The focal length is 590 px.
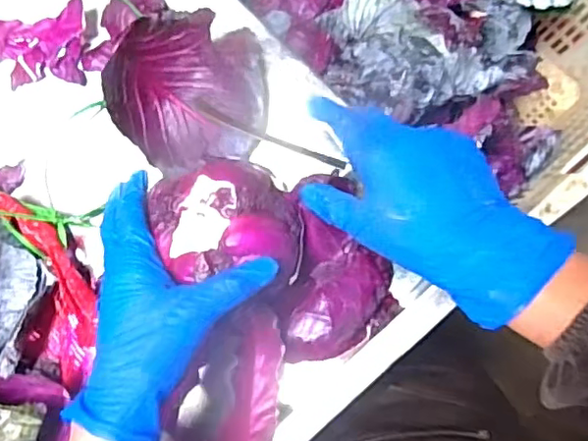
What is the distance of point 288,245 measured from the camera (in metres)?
0.40

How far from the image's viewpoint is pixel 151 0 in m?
0.49

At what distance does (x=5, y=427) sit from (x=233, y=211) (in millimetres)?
246

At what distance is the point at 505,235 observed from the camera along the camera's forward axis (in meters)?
0.34

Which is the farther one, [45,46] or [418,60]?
[418,60]

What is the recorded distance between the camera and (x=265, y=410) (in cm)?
45.6

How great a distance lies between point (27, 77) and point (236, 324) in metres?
0.29

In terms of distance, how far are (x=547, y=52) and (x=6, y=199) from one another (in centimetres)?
84.7

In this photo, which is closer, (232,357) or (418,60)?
(232,357)

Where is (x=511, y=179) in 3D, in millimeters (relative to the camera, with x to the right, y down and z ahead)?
(271, -54, 793)

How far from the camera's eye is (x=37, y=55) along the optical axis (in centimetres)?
50.5

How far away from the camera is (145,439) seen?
33.2 cm

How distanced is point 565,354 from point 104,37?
0.43 m

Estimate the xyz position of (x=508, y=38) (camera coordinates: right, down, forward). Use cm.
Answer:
(28.6, -25.0, 84.0)

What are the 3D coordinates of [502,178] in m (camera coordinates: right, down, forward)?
(0.260, -0.056, 0.798)

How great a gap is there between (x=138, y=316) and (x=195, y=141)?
0.20 meters

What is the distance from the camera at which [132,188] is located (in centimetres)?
39.6

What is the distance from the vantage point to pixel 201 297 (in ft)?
1.17

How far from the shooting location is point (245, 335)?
1.586ft

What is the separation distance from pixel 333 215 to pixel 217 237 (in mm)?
76
